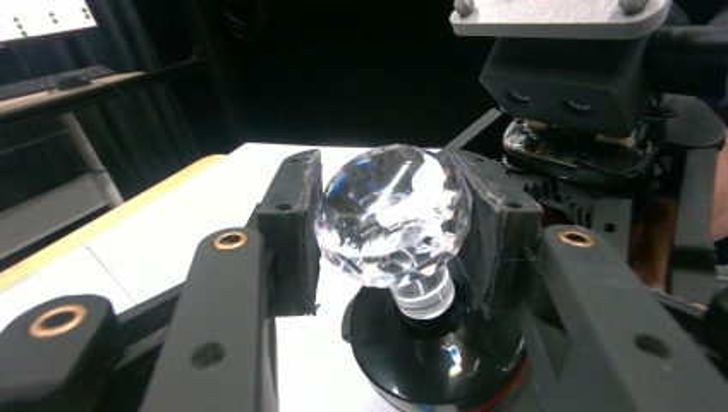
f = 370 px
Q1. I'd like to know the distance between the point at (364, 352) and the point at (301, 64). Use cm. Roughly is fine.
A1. 127 cm

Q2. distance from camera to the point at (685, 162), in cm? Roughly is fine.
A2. 12 cm

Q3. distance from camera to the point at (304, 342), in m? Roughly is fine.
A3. 0.25 m

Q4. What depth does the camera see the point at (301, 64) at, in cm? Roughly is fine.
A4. 125 cm

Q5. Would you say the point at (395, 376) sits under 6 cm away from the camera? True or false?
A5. False

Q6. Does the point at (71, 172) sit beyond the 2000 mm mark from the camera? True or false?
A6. False

